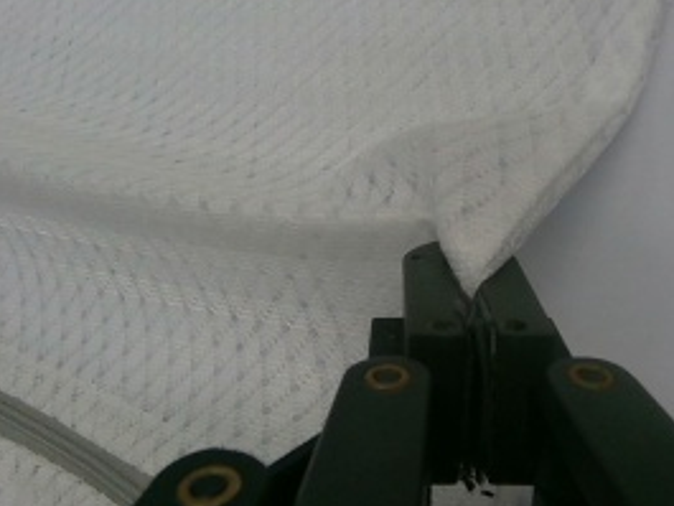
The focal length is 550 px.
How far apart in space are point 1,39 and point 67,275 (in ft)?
0.346

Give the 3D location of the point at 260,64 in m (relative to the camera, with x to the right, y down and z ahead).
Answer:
(-0.023, -0.058, 0.175)

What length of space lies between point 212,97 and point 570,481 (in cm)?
15.2

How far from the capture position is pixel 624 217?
0.388 ft

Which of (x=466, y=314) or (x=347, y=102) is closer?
(x=466, y=314)

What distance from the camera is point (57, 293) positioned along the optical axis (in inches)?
6.50

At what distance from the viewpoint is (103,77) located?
0.194m

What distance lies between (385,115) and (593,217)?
64 mm

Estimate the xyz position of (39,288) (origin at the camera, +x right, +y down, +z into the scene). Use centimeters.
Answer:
(-8.4, 1.0, 16.9)

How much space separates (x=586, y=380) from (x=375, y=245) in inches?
2.70

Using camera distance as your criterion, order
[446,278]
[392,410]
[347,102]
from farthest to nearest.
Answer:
1. [347,102]
2. [446,278]
3. [392,410]

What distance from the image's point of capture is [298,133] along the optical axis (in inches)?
6.39

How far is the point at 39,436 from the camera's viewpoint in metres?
0.141

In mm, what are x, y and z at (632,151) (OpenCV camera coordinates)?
(69, -24, 122)

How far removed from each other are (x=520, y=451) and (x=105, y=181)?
0.456 ft

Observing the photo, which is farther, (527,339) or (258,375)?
(258,375)

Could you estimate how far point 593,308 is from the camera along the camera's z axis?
12.2 cm

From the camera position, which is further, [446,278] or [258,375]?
[258,375]

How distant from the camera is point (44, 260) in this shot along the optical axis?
174 millimetres

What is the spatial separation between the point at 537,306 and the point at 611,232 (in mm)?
52

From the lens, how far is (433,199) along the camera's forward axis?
4.80 inches

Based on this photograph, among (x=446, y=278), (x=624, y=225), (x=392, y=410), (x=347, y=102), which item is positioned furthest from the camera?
(x=347, y=102)

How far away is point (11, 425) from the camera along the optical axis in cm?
14.6
